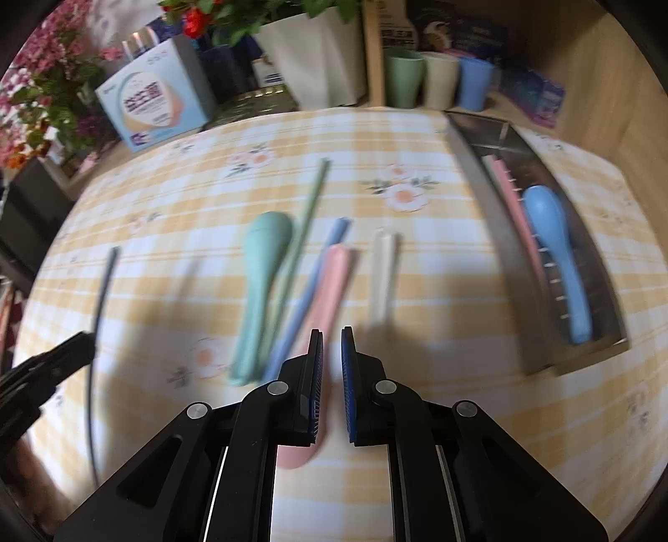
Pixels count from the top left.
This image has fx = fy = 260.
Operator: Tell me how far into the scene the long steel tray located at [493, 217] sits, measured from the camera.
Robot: Roughly 16.9 centimeters.
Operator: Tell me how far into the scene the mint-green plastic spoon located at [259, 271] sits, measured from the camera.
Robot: Roughly 18.2 centimeters.
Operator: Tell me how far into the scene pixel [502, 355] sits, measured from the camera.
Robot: Roughly 13.7 centimeters.
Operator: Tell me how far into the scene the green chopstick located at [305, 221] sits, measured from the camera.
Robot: Roughly 21.3 centimeters.
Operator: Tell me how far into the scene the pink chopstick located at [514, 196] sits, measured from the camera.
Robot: Roughly 19.5 centimeters.
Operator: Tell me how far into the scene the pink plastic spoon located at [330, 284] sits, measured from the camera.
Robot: Roughly 17.6 centimeters.
